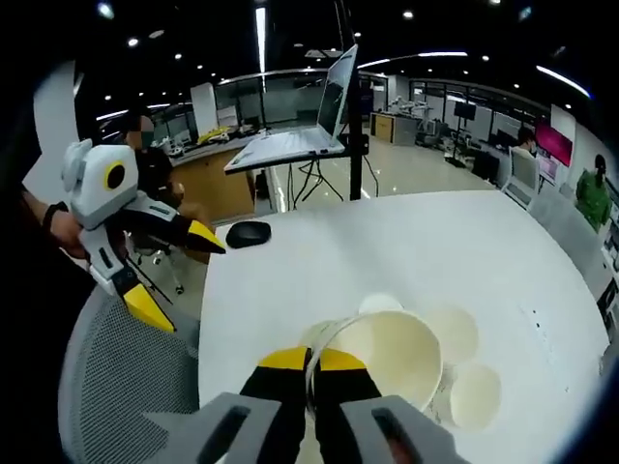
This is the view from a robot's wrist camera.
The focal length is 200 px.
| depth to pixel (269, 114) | 4.54 m. |
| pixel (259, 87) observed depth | 4.01 m. |
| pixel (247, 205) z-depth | 1.78 m. |
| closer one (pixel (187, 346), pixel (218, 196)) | Pixel (187, 346). |
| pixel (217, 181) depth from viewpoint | 1.56 m. |
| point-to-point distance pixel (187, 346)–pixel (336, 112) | 0.52 m. |
